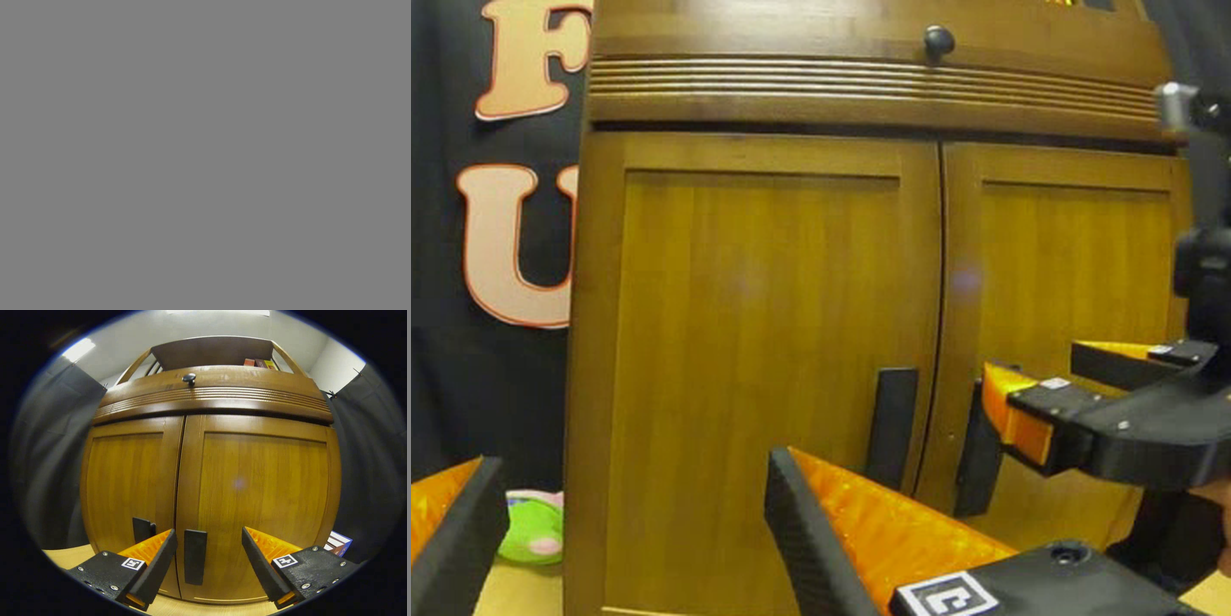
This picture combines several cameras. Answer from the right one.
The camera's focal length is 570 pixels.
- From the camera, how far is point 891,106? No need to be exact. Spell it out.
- four hundred seventeen millimetres
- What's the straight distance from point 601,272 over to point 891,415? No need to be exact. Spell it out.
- two hundred forty-eight millimetres
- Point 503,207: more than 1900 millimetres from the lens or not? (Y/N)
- N
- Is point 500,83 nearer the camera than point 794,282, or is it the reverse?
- point 794,282
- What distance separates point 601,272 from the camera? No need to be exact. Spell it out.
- three hundred ninety-two millimetres
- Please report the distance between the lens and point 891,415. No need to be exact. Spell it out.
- four hundred five millimetres
